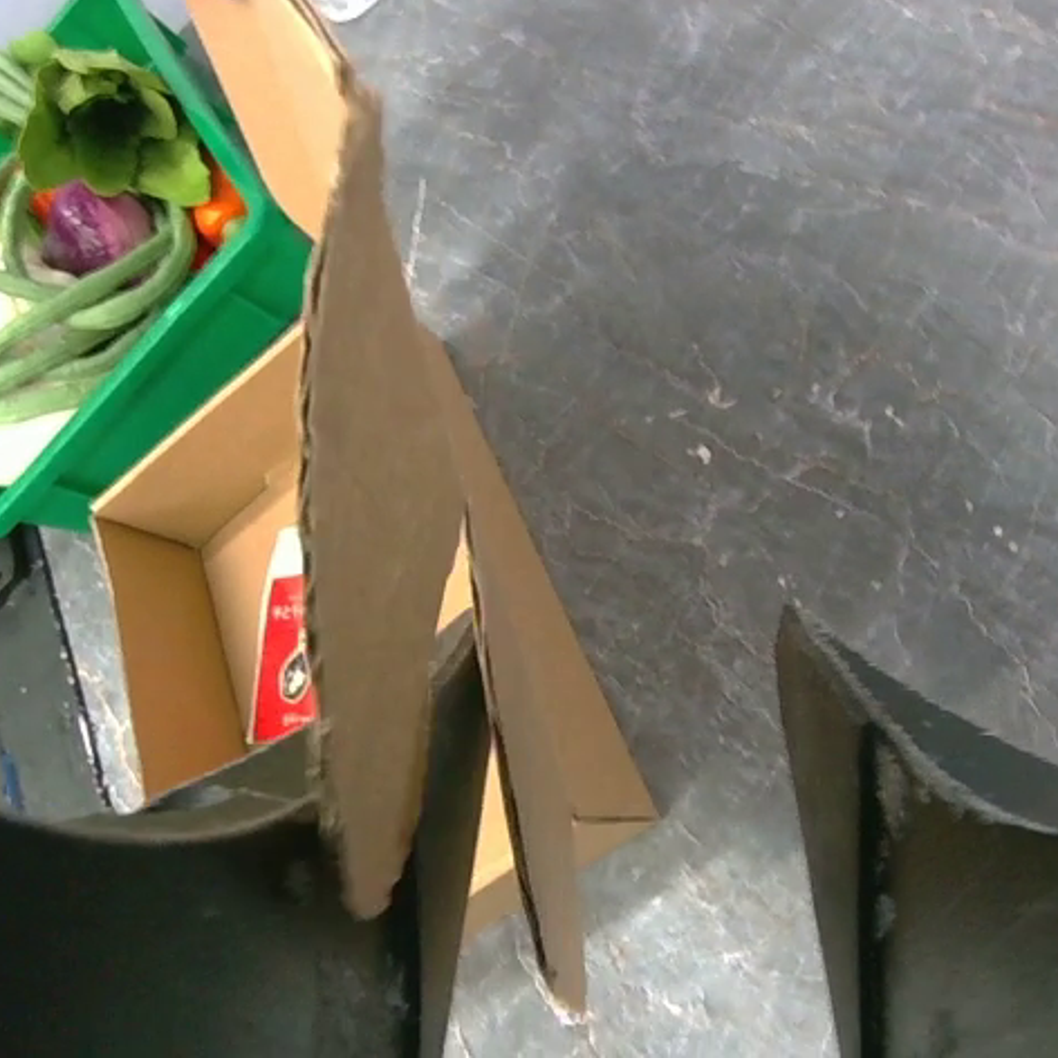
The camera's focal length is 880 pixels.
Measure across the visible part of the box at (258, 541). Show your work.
Actual size: about 19.4 cm
Endpoints: (115, 597), (489, 451)
Apparent size = sqrt((489 - 115)^2 + (597 - 451)^2) = 401 px
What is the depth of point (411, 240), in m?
0.475
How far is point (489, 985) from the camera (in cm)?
33.0
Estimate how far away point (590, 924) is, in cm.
32.0
